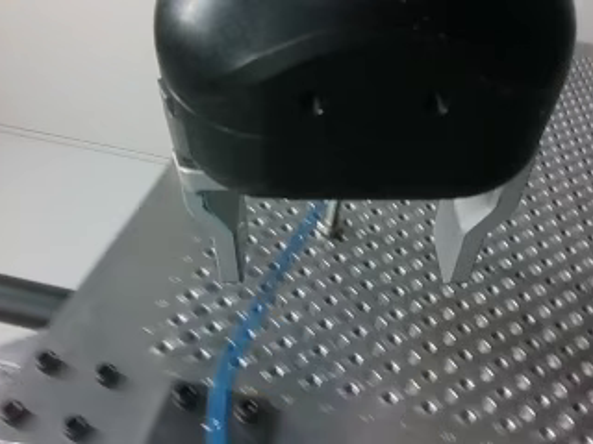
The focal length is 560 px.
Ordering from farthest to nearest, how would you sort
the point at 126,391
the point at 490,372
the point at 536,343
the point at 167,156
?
1. the point at 167,156
2. the point at 536,343
3. the point at 490,372
4. the point at 126,391

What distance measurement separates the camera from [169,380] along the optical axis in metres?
0.279

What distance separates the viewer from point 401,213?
0.417m

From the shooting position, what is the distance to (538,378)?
0.308 metres

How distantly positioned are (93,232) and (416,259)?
1.157m

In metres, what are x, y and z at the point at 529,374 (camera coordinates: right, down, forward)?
(0.129, 0.085, 0.310)

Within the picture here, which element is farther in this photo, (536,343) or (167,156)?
(167,156)

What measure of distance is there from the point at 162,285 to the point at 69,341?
0.197 ft

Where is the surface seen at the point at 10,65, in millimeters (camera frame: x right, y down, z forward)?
(-754, -412, 1510)

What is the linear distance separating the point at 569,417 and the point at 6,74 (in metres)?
1.621

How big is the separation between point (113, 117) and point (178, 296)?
1.342 metres

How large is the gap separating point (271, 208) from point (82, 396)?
185 mm

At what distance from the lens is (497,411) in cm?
28.8

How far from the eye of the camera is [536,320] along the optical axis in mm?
344

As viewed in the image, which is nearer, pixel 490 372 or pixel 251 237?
pixel 490 372

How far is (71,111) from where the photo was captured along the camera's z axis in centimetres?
156.7

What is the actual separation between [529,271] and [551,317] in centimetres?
4.2

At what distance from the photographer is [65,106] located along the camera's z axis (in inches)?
61.38

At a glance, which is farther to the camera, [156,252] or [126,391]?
[156,252]

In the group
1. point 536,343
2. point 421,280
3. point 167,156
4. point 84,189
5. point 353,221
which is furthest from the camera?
point 167,156

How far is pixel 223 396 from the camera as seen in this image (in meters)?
0.272

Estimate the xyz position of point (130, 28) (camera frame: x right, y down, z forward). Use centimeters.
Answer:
(-40.0, -46.7, 138.3)

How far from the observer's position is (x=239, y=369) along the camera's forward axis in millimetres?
290
